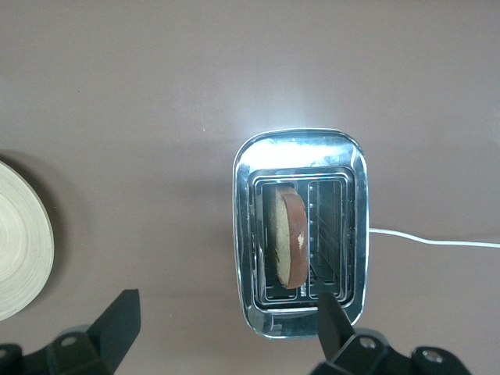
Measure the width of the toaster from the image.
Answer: 155 mm
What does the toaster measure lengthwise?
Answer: 245 mm
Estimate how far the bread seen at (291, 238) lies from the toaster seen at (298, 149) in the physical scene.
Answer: 98 mm
